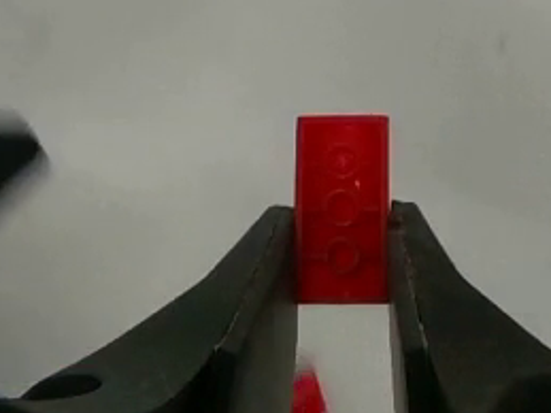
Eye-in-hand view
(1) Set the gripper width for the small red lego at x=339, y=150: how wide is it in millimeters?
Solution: 16
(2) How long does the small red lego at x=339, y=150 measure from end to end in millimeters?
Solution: 32
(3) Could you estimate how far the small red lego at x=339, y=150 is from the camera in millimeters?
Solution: 147
